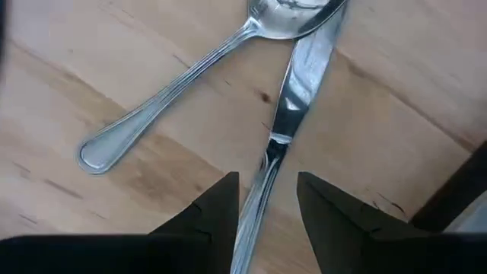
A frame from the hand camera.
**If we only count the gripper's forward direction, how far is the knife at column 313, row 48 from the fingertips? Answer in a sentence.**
The fingertips would draw level with the knife at column 313, row 48 after a forward move of 3.9 centimeters.

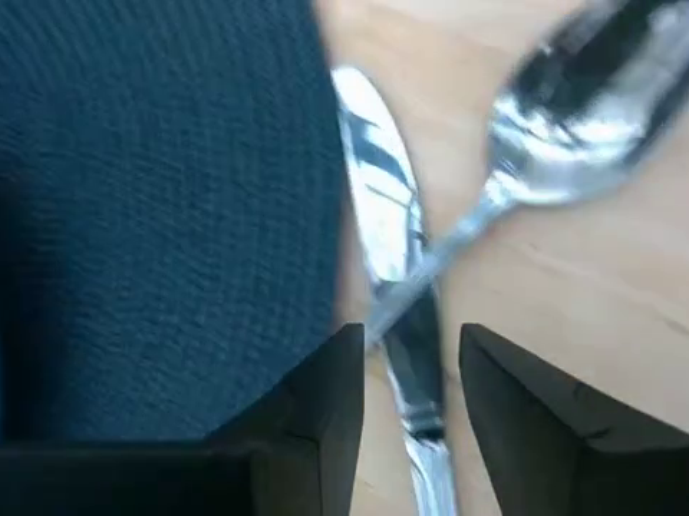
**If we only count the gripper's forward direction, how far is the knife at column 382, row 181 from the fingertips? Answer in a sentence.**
The fingertips would draw level with the knife at column 382, row 181 after a forward move of 4.3 centimeters.

